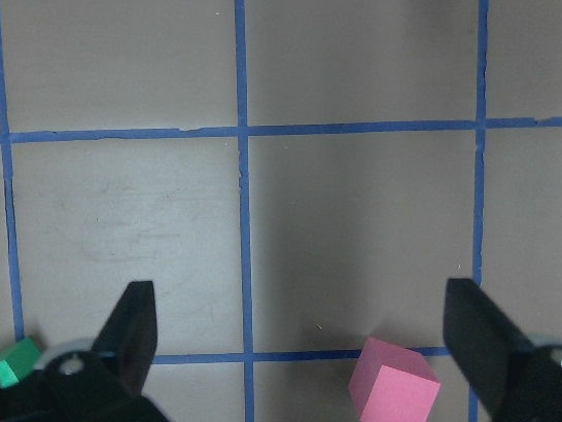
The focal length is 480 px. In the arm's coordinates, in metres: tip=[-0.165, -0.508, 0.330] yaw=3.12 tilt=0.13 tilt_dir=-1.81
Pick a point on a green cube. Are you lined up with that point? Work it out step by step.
Green cube: at (12, 362)
Where the gripper would land: (275, 186)
Error right in the picture ≈ -0.254 m
Error up in the picture ≈ -0.162 m
Picture right, in the arm's axes = (cos(yaw), sin(yaw)) = (cos(3.12), sin(3.12)) = (-1.000, 0.022)
Picture up, in the arm's axes = (-sin(yaw), cos(yaw)) = (-0.022, -1.000)
Move = error right × picture right + error up × picture up = -0.254 × (-1.000, 0.022) + (-0.162) × (-0.022, -1.000) = (0.258, 0.156) m
New position = tip + move = (-0.165, -0.508) + (0.258, 0.156) = (0.093, -0.352) m
Length of the move = √(0.258² + 0.156²) = 0.301 m
Lined up (within 0.02 m)? 0.301 ≥ 0.02, so no
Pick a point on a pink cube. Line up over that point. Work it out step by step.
Pink cube: at (394, 385)
Where the gripper would land: (275, 186)
Error right in the picture ≈ 0.106 m
Error up in the picture ≈ -0.181 m
Picture right, in the arm's axes = (cos(yaw), sin(yaw)) = (cos(3.12), sin(3.12)) = (-1.000, 0.022)
Picture up, in the arm's axes = (-sin(yaw), cos(yaw)) = (-0.022, -1.000)
Move = error right × picture right + error up × picture up = 0.106 × (-1.000, 0.022) + (-0.181) × (-0.022, -1.000) = (-0.102, 0.183) m
New position = tip + move = (-0.165, -0.508) + (-0.102, 0.183) = (-0.267, -0.325) m
Length of the move = √((-0.102)² + 0.183²) = 0.210 m
Lined up already (within 0.02 m)? 0.210 ≥ 0.02, so no
